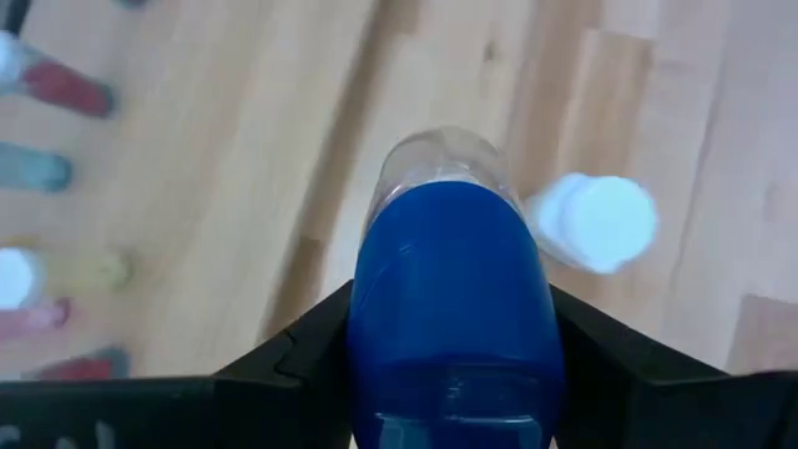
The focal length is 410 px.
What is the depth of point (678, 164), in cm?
25.7
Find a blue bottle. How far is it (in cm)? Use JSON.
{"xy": [458, 379], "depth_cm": 6.6}
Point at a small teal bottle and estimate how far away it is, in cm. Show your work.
Location: (34, 170)
Edges: (32, 189), (37, 150)
Span in the image = √((37 - 32)² + (189 - 150)²) = 39 px
Physical span ≈ 2.2 cm
Distance from the camera = focal length × physical span / span in the image = 410 × 2.2 / 39 = 23.1 cm
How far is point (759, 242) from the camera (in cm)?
25.2
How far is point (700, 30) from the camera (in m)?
0.259
